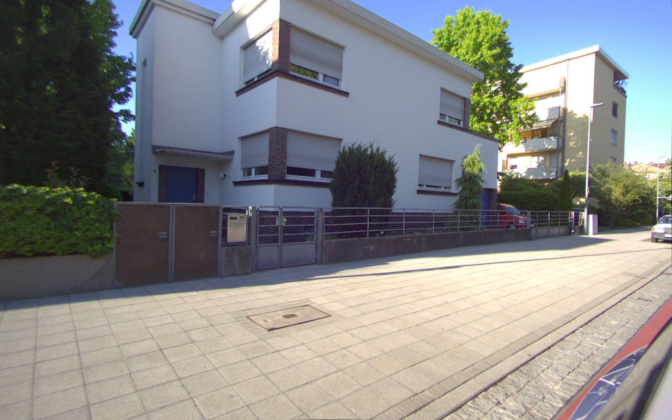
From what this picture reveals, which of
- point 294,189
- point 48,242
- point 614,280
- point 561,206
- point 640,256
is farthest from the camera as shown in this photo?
point 561,206

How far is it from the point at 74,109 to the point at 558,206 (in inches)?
898

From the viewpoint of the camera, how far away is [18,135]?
724 centimetres

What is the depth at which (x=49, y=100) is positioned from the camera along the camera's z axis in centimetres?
760

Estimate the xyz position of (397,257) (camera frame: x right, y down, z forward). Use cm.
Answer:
(165, 123, 870)

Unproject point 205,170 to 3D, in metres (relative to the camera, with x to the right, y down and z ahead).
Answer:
(-4.78, -1.31, 13.19)

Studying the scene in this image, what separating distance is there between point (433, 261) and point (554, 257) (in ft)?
14.2

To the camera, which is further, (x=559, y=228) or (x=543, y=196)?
(x=543, y=196)

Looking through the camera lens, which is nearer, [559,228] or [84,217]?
[84,217]

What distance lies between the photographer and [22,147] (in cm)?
729

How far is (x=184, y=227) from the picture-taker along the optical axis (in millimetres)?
5683

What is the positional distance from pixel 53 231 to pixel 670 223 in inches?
930

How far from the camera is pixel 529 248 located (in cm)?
1129

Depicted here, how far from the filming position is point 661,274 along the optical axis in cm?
870

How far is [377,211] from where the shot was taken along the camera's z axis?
9.40m

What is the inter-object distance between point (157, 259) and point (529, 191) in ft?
73.5

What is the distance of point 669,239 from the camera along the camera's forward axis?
17493 mm

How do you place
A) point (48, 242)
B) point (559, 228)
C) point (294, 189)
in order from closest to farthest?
point (48, 242) → point (294, 189) → point (559, 228)

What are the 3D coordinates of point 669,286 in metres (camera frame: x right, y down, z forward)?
(7.01, 1.62, 7.20)

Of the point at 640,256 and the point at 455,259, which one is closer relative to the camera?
the point at 455,259

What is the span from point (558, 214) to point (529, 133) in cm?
1911

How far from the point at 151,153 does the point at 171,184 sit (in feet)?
4.07

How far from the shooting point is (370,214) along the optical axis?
350 inches
